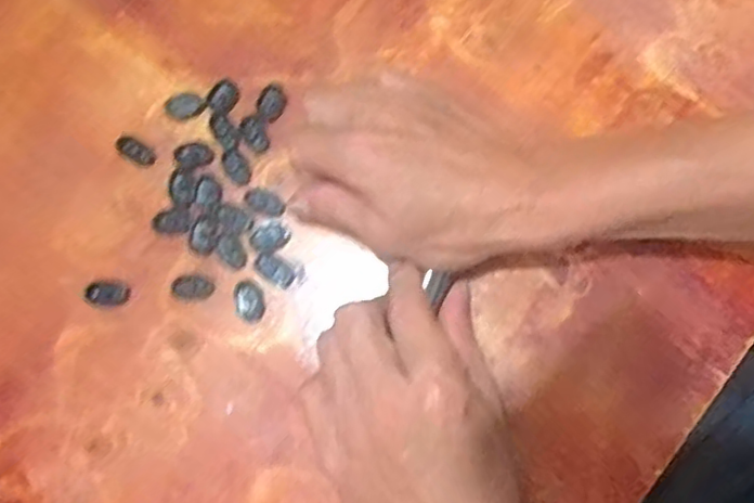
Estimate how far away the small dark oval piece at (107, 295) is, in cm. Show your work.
Opposite edges: (83, 293), (130, 293)
Real span ~ 2.5 cm
Span in pixels = 130 - 83 = 47 px
Focal length ~ 670 px
Depth = focal length * real span / span in pixels = 670 * 2.5 / 47 = 35.6 cm
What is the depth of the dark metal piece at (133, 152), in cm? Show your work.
Opposite edges: (116, 141), (155, 161)
Real span ~ 2.5 cm
Span in pixels = sqrt((155 - 116)**2 + (161 - 141)**2) = 44 px
Depth = focal length * real span / span in pixels = 670 * 2.5 / 44 = 38.1 cm
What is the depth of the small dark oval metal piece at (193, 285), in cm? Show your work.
Opposite edges: (170, 288), (215, 286)
Real span ~ 2.4 cm
Span in pixels = sqrt((215 - 170)**2 + (288 - 286)**2) = 45 px
Depth = focal length * real span / span in pixels = 670 * 2.4 / 45 = 35.7 cm
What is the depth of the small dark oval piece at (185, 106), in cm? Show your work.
Opposite edges: (164, 106), (206, 106)
Real span ~ 2.4 cm
Span in pixels = 206 - 164 = 42 px
Depth = focal length * real span / span in pixels = 670 * 2.4 / 42 = 38.3 cm
